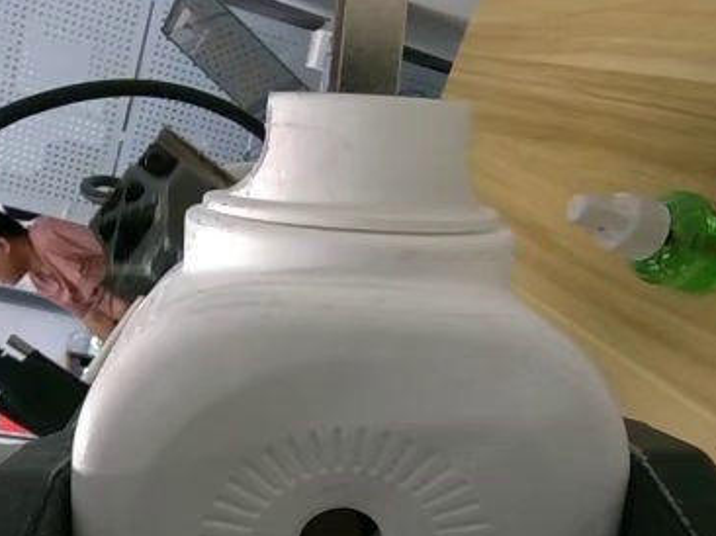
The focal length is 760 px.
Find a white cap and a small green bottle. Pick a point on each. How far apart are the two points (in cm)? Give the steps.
White cap: at (626, 222), depth ≈ 33.1 cm
Small green bottle: at (683, 241), depth ≈ 33.6 cm
Gap across the image ≈ 2.9 cm
Depth gap = 33.6 − 33.1 = 0.5 cm
Total distance = √(gap across the image² + depth gap²) = √(2.9² + 0.5²) = 2.9 cm
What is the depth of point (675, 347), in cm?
37.7
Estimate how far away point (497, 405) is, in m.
0.070
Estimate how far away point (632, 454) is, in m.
0.077
